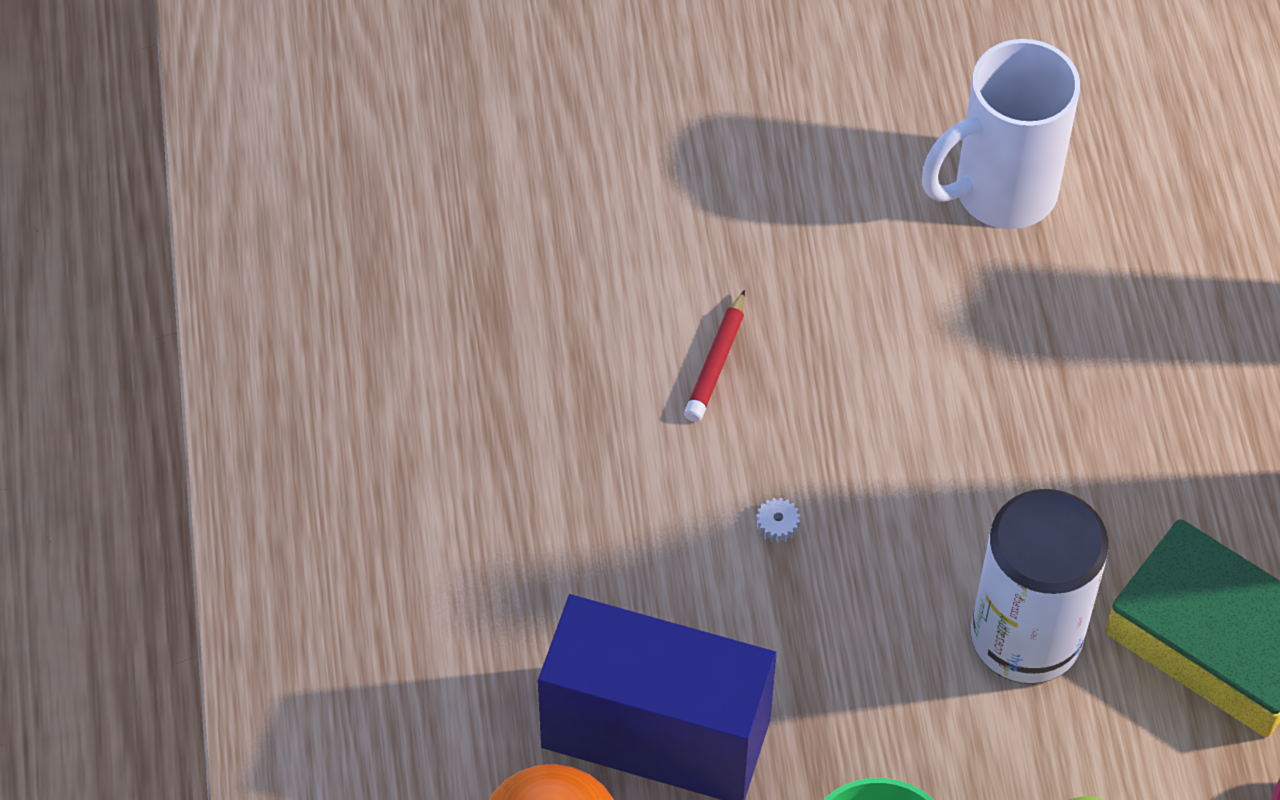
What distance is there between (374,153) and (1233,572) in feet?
2.004

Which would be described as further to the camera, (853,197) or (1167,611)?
(853,197)

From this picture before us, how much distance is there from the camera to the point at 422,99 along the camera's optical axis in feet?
6.811

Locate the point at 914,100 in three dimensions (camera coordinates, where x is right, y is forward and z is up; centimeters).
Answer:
(17.9, 207.7, 19.5)

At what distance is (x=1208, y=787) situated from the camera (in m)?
1.827

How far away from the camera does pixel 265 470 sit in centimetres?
193.2

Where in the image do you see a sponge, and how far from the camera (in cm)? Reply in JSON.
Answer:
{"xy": [1206, 624], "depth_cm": 183.9}

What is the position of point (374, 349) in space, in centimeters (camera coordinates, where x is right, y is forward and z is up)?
(-16.5, 197.7, 3.1)

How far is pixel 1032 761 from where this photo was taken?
1.835 m

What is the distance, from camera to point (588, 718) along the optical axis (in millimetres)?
1783

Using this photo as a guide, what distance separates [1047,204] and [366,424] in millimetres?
452

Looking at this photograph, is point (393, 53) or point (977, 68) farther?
point (393, 53)

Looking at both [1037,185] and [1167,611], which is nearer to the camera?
[1167,611]

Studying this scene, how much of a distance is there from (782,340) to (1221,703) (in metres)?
0.354

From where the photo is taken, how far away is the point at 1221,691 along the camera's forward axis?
1.835m

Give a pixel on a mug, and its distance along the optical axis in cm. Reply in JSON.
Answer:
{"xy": [1005, 149], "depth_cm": 195.5}

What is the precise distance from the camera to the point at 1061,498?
178.5 centimetres

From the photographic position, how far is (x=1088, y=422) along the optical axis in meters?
1.952

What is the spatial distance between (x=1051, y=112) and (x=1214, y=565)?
1.059 feet
